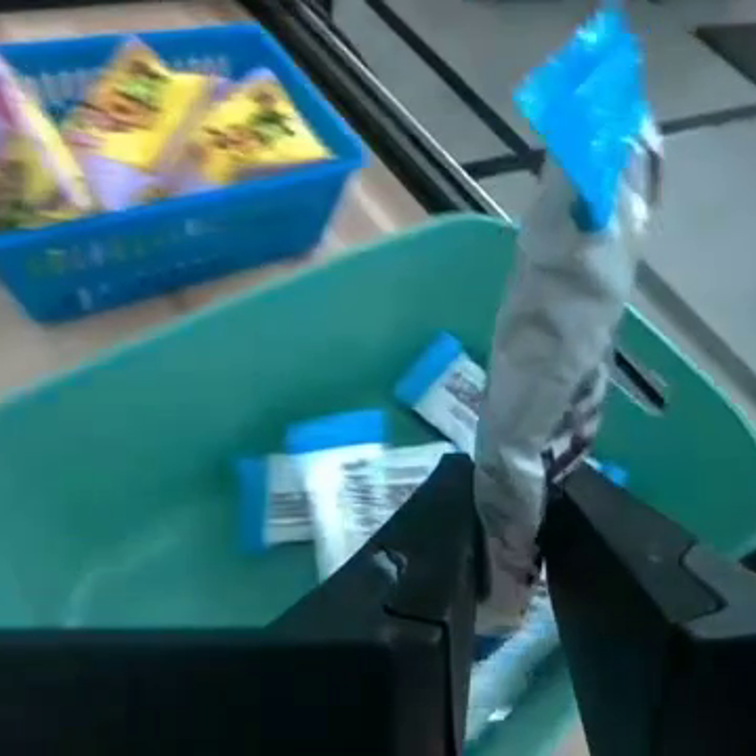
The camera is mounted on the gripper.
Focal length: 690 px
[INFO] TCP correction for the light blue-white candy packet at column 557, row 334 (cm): right 0.0 and up 3.4
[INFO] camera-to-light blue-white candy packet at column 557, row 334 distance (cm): 7.4
